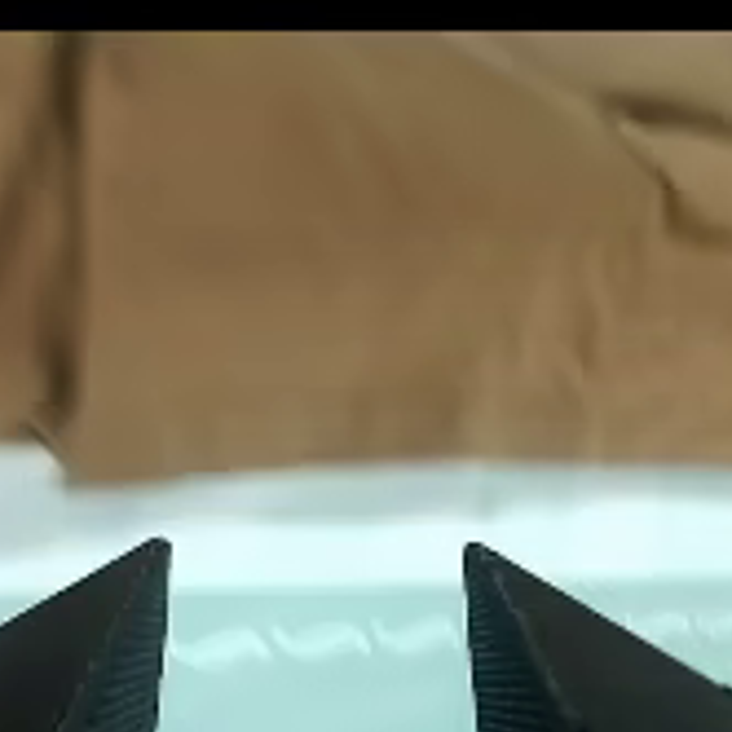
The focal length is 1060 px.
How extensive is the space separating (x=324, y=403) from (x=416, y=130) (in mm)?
91

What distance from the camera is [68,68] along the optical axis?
285 mm

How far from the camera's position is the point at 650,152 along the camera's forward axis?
0.38 metres

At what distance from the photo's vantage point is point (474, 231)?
1.139ft

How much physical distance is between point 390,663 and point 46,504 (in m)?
0.12

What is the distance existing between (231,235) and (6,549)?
10.7 cm

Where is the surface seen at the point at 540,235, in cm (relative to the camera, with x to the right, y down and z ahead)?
(5.8, -4.4, 36.0)

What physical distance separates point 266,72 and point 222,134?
23 mm

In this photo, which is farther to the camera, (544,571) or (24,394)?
(544,571)

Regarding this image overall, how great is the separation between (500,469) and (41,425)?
0.15m

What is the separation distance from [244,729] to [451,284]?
0.15 meters

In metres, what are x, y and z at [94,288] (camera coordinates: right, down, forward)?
(-0.074, -0.021, 0.288)

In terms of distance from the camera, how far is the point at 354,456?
32.7cm

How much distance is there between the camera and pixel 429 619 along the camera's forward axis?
0.34 metres

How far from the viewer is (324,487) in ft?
1.06

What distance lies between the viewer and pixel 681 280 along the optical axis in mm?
390

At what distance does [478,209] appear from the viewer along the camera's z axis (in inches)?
13.69

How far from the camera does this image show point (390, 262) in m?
0.33

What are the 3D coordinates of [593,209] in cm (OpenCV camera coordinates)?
(7.8, -5.4, 37.0)

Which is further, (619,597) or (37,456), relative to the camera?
(619,597)
